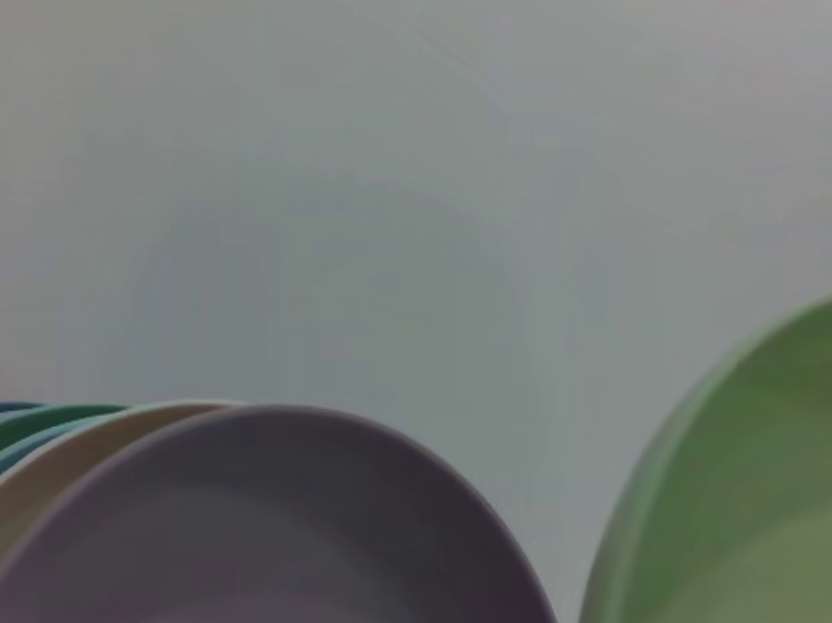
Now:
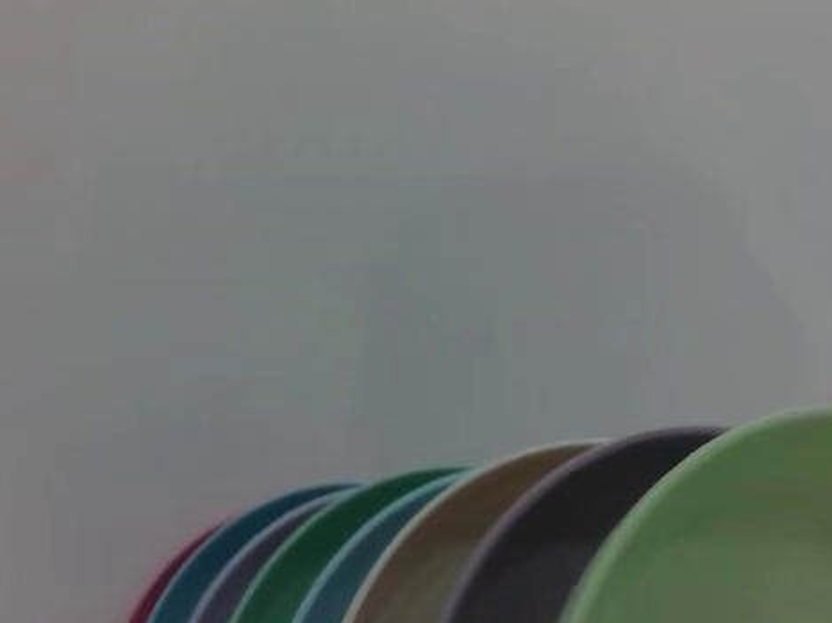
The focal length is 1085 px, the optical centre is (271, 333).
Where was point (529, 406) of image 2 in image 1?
[270, 399]
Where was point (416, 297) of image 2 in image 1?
[196, 265]
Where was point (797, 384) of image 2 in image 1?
[517, 453]
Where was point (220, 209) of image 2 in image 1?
[29, 120]
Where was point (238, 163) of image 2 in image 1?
[61, 81]
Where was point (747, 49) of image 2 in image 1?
[570, 140]
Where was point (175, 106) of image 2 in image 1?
[15, 5]
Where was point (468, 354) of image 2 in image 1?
[228, 334]
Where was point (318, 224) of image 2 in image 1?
[123, 166]
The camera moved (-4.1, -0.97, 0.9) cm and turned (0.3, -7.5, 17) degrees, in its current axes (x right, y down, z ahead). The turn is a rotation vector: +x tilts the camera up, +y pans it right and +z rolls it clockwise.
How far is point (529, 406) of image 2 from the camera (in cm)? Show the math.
In image 1: (270, 399)
Lens distortion: small
Without the rotation = (270, 399) rotated by (-0.3, 7.5, -17) degrees = (431, 382)
Shift in x = 431 - 529 = -98 px
Pixels from centre = 431 - 271 = 160 px
Depth = (focal length * move right - pixels from centre * move ahead) / shift = (1085 * (-4.1) - 160 * 0.9) / (-98) = (-4448.5 - 144) / (-98) = -4592.5 / (-98) = 46.9 cm
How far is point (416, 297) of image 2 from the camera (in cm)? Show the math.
In image 1: (196, 265)
Lens distortion: small
Without the rotation = (196, 265) rotated by (-0.3, 7.5, -17) degrees = (320, 275)
Shift in x = 320 - 416 = -96 px
Pixels from centre = 320 - 271 = 49 px
Depth = (focal length * move right - pixels from centre * move ahead) / shift = (1085 * (-4.1) - 49 * 0.9) / (-96) = (-4448.5 - 44.1) / (-96) = -4492.6 / (-96) = 46.8 cm
